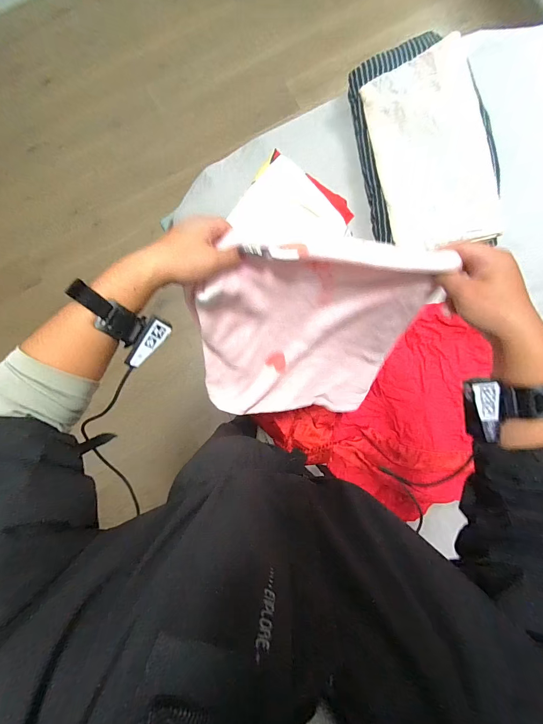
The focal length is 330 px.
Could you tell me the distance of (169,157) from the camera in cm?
169.5

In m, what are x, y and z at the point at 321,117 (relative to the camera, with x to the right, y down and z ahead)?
(0.156, -0.767, 1.075)

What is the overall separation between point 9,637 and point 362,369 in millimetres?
608

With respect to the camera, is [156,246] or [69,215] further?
[69,215]

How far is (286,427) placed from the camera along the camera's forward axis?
3.372 ft

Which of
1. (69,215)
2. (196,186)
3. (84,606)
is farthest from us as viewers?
(69,215)

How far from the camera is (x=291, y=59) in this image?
177.0 centimetres

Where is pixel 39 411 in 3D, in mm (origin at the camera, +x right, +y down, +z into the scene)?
(-232, 51, 318)

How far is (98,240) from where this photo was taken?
5.501 ft

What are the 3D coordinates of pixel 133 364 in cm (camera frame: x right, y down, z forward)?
(-17.0, 0.5, 39.7)

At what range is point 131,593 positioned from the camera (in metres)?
0.21

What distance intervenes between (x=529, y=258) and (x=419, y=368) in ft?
1.84

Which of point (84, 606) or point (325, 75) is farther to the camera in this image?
point (325, 75)

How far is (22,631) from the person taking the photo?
17.5 centimetres

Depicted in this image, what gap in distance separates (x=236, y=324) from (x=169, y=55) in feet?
6.39

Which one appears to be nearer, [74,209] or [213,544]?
[213,544]

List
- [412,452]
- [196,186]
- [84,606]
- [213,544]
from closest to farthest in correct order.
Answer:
1. [84,606]
2. [213,544]
3. [412,452]
4. [196,186]

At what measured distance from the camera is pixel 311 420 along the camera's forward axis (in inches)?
39.37

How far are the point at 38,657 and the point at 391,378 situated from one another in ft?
3.46

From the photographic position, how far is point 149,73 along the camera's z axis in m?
1.69

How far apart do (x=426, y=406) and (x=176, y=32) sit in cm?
217.0

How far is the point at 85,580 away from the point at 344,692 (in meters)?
0.18

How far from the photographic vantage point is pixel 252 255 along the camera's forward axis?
0.42 m
